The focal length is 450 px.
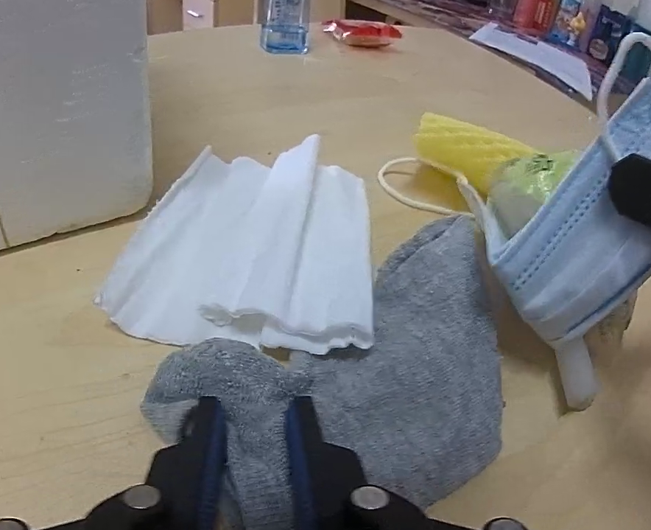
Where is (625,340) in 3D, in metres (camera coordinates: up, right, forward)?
(-0.034, 0.152, 0.188)

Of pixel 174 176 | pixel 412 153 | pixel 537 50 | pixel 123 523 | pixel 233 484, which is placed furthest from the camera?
pixel 537 50

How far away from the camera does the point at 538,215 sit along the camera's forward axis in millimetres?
129

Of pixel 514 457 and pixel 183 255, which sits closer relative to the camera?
pixel 514 457

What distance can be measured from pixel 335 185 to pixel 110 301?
4.67 inches

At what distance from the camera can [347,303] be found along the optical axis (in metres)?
0.154

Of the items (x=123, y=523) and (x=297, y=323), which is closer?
(x=123, y=523)

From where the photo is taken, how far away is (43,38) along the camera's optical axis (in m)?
0.118

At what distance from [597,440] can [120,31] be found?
0.231 meters

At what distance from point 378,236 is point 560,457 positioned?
0.123 metres

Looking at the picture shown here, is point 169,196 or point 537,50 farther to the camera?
point 537,50

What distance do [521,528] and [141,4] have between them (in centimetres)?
18.3

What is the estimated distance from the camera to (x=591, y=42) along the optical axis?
0.858m

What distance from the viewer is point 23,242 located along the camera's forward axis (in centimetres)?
16.4

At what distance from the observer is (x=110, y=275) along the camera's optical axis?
0.153 metres

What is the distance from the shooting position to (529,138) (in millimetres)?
345

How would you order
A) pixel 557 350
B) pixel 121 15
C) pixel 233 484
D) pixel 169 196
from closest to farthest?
pixel 233 484, pixel 121 15, pixel 557 350, pixel 169 196

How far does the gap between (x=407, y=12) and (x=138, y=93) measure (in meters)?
0.732

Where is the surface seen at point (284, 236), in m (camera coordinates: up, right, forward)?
(0.011, -0.016, 0.177)

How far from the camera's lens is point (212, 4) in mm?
1425

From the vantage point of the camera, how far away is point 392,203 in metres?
0.229

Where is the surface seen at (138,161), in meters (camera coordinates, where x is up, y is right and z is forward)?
(0.043, -0.076, 0.172)

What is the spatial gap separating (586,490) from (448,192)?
0.557 feet
